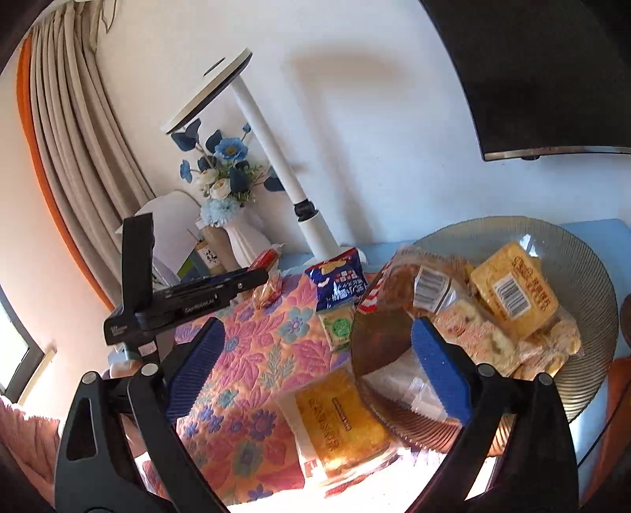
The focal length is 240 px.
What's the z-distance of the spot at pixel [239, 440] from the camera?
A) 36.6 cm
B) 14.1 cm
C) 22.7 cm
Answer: C) 22.7 cm
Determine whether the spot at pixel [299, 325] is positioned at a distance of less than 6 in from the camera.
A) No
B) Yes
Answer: A) No
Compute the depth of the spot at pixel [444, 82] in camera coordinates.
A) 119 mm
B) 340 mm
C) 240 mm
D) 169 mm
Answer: C) 240 mm
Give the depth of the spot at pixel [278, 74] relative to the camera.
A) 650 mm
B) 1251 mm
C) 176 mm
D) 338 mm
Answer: D) 338 mm
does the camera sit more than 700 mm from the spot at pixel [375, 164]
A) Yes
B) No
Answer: B) No
